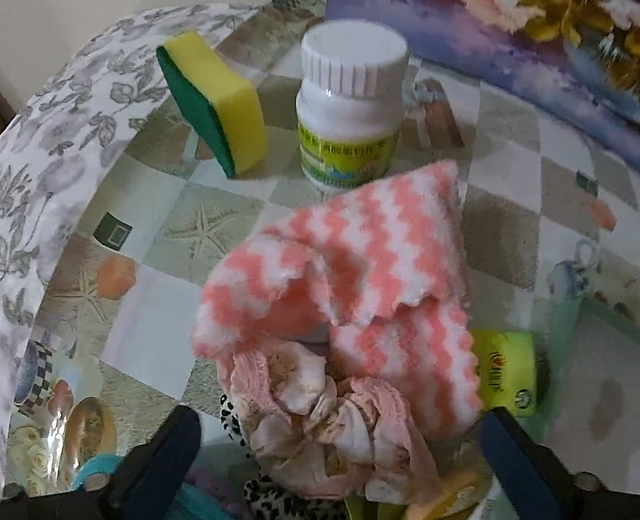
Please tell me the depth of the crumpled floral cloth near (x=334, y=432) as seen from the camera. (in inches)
About 4.2 inches.

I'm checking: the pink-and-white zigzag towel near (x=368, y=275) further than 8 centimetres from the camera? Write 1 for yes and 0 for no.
1

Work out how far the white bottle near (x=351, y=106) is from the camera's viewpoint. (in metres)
Around 0.156 metres.

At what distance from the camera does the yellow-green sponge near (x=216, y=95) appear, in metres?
The camera is 0.165 metres from the yellow-green sponge near (x=216, y=95).

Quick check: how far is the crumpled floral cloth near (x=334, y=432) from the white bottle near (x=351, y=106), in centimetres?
Around 14.3 centimetres.

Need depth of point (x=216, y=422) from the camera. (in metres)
0.169 metres, roughly.

